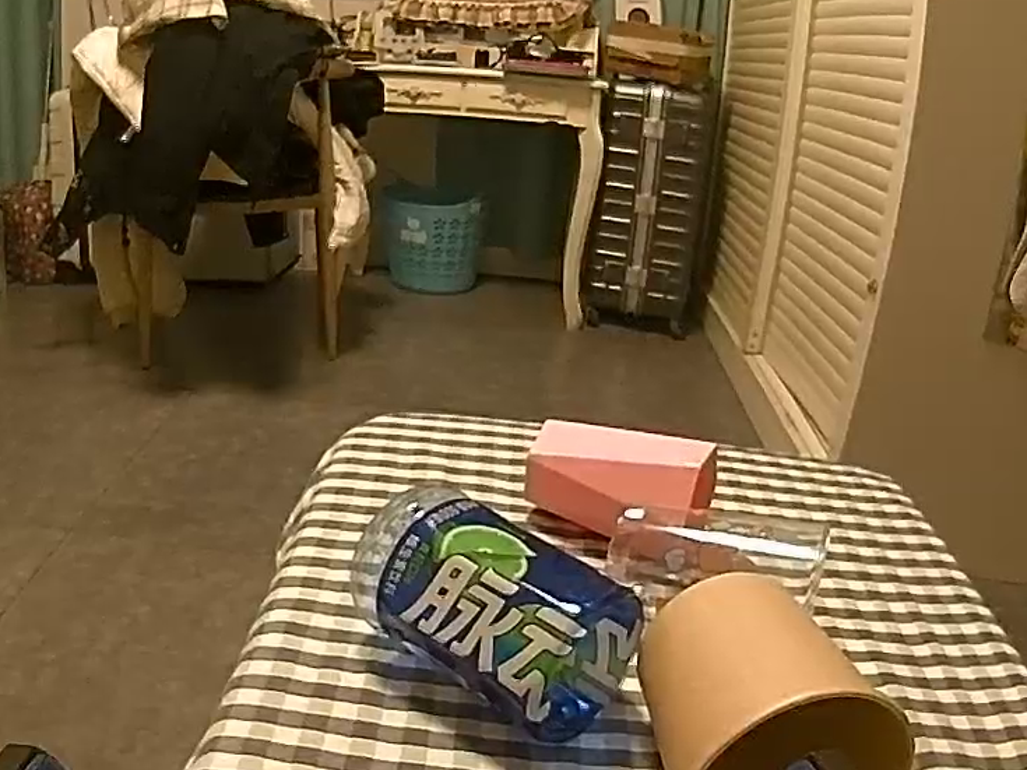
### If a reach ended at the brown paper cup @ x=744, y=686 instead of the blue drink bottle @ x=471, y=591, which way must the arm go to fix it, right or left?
left

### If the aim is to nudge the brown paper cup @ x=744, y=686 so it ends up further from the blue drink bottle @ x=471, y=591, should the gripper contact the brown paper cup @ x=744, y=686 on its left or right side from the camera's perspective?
left

